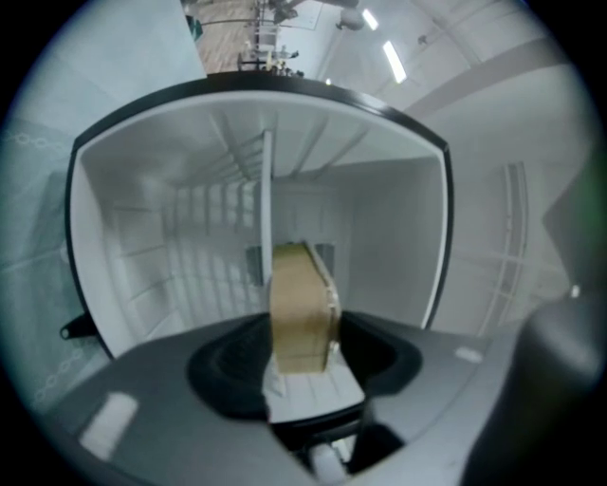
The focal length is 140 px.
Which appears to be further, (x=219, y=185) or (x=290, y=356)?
(x=219, y=185)

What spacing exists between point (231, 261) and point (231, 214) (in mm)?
93

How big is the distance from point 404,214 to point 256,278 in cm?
28.7

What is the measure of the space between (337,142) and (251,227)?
0.686 feet

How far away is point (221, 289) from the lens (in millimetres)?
273

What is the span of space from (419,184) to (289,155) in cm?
16.6

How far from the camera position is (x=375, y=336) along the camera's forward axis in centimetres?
5.6

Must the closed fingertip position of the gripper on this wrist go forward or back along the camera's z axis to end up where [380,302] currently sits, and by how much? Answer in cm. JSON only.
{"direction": "forward", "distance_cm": 10.8}

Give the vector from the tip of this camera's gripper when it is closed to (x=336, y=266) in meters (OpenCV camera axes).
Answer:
(0.064, 0.000, 0.209)

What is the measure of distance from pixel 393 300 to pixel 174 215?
42.7 cm

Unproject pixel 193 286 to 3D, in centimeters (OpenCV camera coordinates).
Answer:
(-24.3, 9.4, 25.8)

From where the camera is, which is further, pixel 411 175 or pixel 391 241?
pixel 391 241

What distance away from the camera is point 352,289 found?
30.5cm

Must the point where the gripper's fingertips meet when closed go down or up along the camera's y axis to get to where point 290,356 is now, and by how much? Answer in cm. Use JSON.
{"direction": "down", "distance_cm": 3.2}

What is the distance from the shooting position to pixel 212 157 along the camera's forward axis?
0.469 feet

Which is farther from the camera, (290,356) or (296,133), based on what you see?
(296,133)

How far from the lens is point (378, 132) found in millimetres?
105

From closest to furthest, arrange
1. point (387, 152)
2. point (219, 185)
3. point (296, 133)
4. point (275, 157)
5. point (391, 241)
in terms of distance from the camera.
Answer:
point (296, 133) < point (387, 152) < point (275, 157) < point (391, 241) < point (219, 185)

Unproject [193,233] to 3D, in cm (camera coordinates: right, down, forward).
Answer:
(-22.2, -2.0, 24.5)

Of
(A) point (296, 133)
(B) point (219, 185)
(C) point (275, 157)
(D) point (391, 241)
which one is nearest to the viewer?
(A) point (296, 133)

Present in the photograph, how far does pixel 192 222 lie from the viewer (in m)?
0.241

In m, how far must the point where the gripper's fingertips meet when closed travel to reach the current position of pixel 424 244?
0.155

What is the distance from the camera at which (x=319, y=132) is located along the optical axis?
11.3cm

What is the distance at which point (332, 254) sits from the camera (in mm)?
314

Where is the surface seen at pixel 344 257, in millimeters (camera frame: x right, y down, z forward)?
(92, 33, 318)

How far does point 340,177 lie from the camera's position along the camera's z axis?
230 millimetres

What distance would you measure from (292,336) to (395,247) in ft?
0.608
